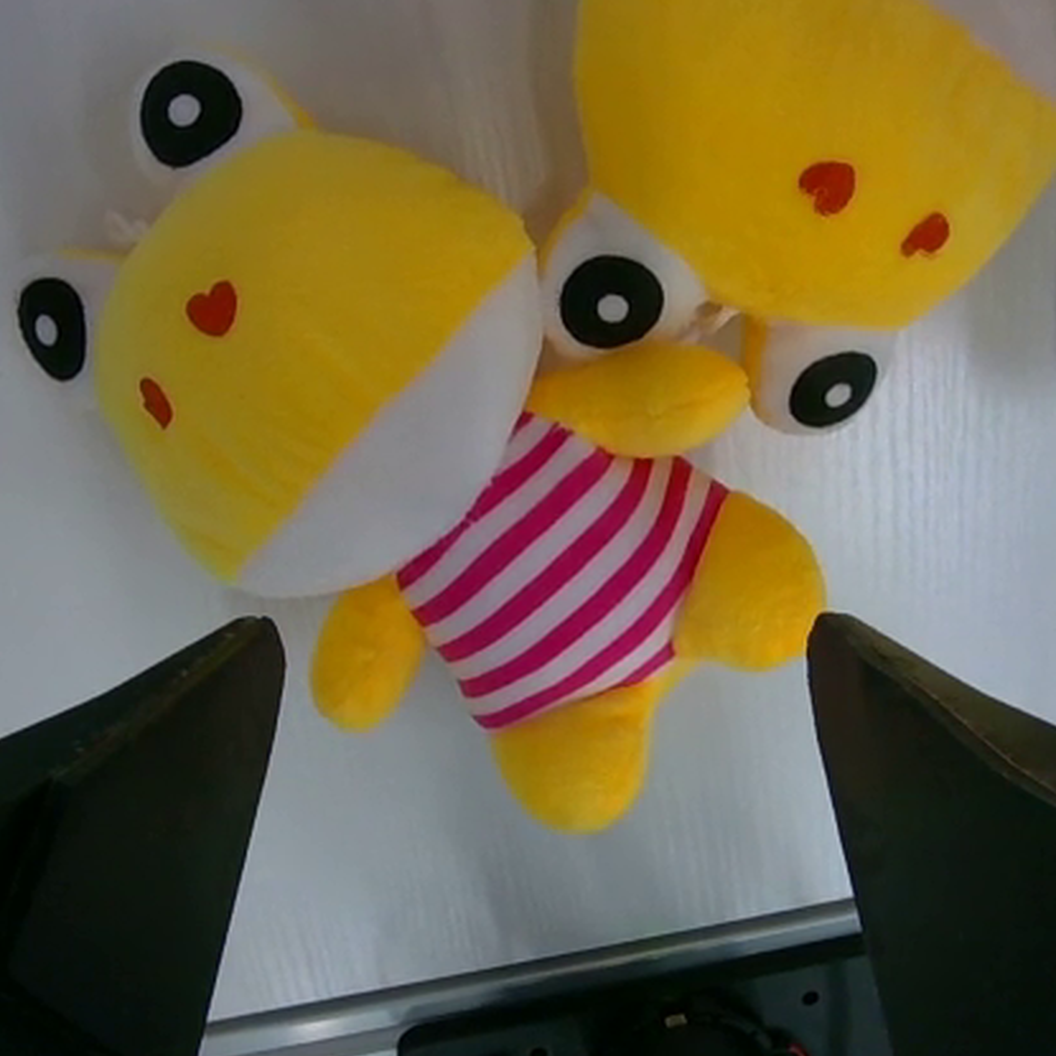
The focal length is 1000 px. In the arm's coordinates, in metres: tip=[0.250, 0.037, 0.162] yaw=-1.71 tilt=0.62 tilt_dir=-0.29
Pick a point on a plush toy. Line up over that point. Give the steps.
Plush toy: at (309, 347)
Spot straight below the gripper: (507, 507)
Offset right in the picture ≈ -0.040 m
Offset up in the picture ≈ 0.039 m
Picture right, in the arm's axes = (cos(yaw), sin(yaw)) = (cos(-1.71), sin(-1.71)) = (-0.139, -0.990)
Picture up, in the arm's axes = (-sin(yaw), cos(yaw)) = (0.990, -0.139)
Move = offset right × picture right + offset up × picture up = -0.040 × (-0.139, -0.990) + 0.039 × (0.990, -0.139) = (0.044, 0.034) m
Target = tip + move = (0.250, 0.037) + (0.044, 0.034) = (0.294, 0.071) m
Distance to move = √(0.044² + 0.034²) = 0.056 m
Lined up to begin with (within 0.02 m)? 0.056 ≥ 0.02, so no
